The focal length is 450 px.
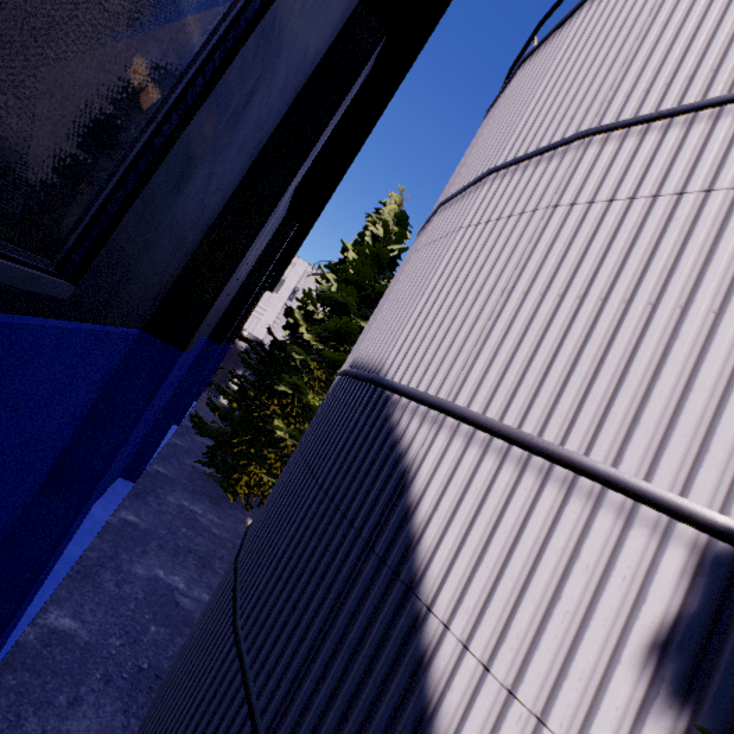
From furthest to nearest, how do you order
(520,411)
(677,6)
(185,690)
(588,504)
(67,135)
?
(185,690) → (677,6) → (520,411) → (588,504) → (67,135)

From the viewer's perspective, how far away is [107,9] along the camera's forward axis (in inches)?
69.8

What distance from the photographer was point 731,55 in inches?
135

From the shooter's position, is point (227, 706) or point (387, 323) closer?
point (227, 706)

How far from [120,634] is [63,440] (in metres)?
5.44

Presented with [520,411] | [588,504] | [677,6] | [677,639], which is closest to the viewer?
[677,639]

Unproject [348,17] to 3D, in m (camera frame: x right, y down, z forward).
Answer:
(-0.23, -4.54, 5.55)

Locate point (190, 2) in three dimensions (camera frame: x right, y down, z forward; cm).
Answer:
(-93, -192, 228)

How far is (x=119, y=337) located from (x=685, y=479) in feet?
15.5

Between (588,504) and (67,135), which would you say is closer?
(67,135)

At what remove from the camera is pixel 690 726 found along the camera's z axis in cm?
212

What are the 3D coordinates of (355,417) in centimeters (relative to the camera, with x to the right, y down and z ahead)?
(-12, 58, 529)

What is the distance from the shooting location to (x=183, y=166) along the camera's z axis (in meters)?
3.23

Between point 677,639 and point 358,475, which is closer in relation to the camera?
point 677,639

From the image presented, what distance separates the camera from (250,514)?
17.5m

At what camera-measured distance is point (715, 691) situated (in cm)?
211

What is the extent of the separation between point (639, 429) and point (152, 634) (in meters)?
9.46

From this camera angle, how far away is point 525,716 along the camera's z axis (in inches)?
99.9

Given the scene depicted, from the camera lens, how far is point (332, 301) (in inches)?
752

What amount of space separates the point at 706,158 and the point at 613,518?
277 centimetres

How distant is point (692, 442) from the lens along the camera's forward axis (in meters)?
2.53

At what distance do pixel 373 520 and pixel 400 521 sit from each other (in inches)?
13.4

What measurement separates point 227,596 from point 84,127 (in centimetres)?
572
